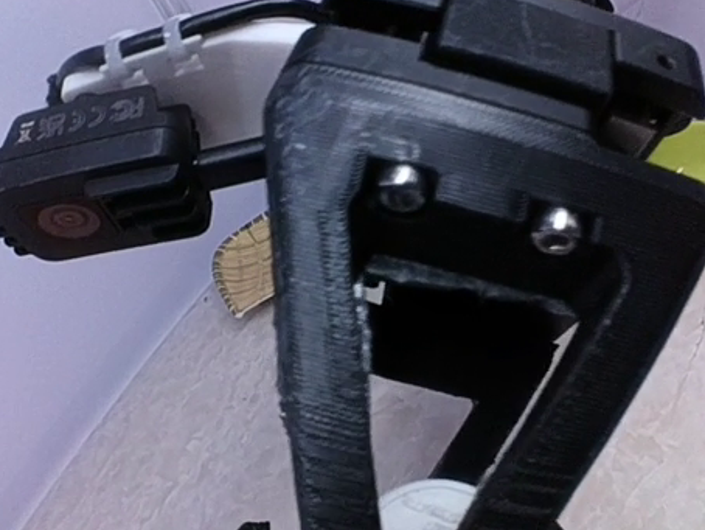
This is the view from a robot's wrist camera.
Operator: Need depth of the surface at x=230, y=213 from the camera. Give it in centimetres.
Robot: about 82.3 cm
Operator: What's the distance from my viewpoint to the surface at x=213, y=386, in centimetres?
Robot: about 53.6 cm
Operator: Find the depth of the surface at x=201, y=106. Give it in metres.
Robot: about 0.118 m
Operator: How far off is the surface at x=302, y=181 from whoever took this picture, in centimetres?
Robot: about 6.8 cm
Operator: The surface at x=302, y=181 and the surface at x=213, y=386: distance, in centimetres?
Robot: about 50.4 cm
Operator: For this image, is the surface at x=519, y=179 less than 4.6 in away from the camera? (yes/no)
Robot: yes
